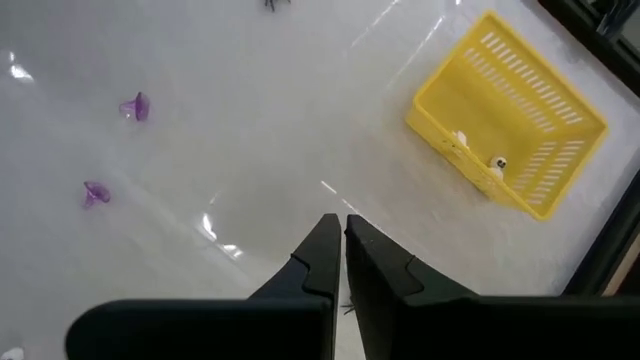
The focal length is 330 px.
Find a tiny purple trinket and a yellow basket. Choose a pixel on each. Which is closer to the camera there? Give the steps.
Tiny purple trinket: pixel (136, 106), depth ~ 27.9 cm
Yellow basket: pixel (496, 96), depth ~ 32.7 cm
Depths: 27.9 < 32.7
Closer to the camera: tiny purple trinket
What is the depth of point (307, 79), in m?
0.303
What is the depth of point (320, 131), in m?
0.302
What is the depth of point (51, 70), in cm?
27.1
